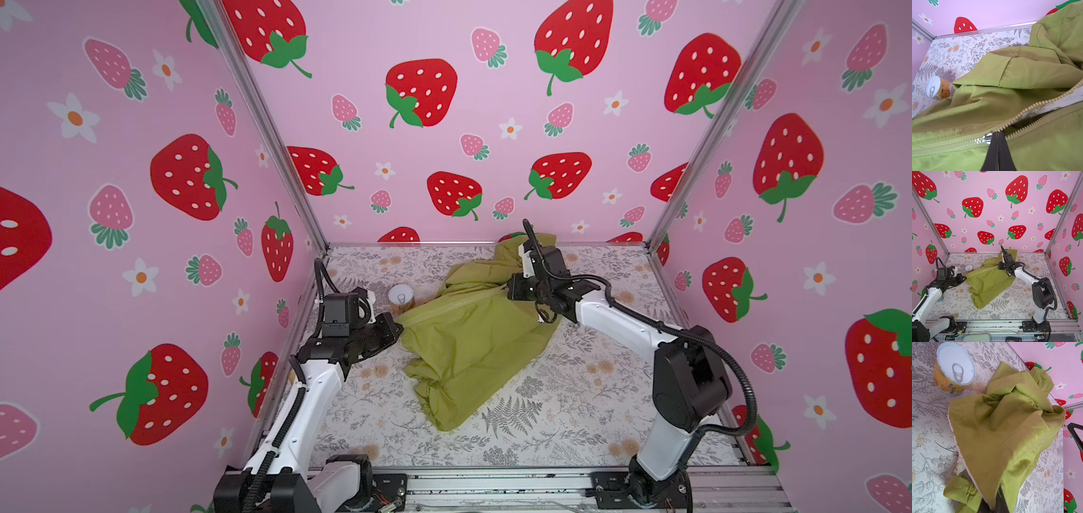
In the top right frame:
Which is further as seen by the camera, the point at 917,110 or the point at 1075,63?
the point at 917,110

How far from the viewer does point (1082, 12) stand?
21.0 cm

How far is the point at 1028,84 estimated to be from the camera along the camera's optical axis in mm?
175

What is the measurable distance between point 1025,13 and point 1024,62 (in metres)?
0.235

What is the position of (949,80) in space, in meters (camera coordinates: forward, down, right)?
(0.402, -0.021, -0.200)

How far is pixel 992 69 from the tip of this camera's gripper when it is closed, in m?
0.138

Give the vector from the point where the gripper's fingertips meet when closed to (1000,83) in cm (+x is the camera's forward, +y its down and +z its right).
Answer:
(9.3, -5.2, 0.5)

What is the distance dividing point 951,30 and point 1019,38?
0.400 meters

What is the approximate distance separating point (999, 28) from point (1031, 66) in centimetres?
28.3

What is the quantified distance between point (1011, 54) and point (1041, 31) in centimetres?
8.7

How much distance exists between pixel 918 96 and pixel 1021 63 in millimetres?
497

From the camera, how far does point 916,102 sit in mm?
445

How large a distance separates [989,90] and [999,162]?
0.135 meters

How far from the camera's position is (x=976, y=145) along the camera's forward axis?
0.390 feet

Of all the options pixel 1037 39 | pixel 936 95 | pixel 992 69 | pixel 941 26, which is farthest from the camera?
pixel 941 26

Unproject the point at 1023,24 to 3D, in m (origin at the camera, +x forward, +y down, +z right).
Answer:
(0.345, -0.208, 0.094)

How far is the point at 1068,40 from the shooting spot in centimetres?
21.5

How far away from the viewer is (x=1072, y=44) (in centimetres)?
21.2

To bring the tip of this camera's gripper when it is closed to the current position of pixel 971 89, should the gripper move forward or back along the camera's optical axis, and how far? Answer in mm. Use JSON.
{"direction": "forward", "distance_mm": 116}

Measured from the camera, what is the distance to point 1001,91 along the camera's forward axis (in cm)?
19.0

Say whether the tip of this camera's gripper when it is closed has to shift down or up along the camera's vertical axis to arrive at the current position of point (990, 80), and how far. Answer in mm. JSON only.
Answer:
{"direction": "up", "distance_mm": 58}

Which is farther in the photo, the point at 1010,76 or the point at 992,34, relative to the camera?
the point at 992,34

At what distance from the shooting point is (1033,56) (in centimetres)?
21.7

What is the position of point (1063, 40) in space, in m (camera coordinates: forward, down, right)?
(0.227, -0.101, 0.159)

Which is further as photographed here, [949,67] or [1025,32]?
[949,67]

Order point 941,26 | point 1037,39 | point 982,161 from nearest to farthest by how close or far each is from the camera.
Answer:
point 982,161, point 1037,39, point 941,26

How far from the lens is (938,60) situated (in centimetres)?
48.0
